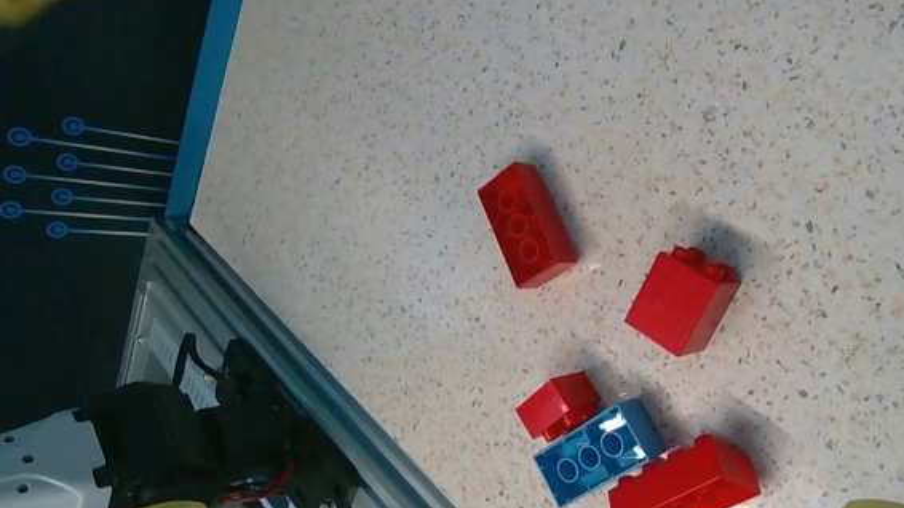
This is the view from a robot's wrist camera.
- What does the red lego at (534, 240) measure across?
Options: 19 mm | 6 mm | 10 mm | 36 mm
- 36 mm
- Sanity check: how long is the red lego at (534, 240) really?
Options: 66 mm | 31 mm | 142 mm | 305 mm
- 66 mm
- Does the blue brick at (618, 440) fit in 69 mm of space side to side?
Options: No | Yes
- Yes
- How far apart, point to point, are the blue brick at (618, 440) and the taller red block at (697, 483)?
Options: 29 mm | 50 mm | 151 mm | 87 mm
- 50 mm
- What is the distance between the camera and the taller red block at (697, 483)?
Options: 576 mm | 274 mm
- 274 mm
